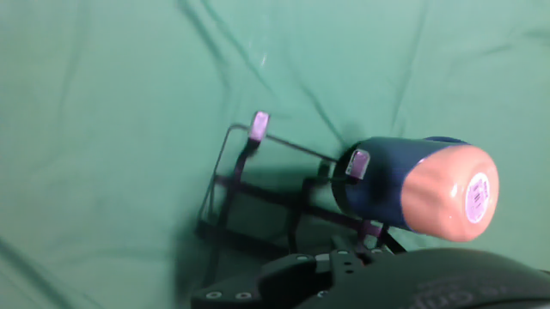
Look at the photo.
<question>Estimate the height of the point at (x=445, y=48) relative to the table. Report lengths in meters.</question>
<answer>0.000</answer>
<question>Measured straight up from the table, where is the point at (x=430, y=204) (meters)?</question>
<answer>0.129</answer>
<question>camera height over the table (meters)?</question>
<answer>0.416</answer>
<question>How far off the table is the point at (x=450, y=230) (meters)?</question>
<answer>0.131</answer>
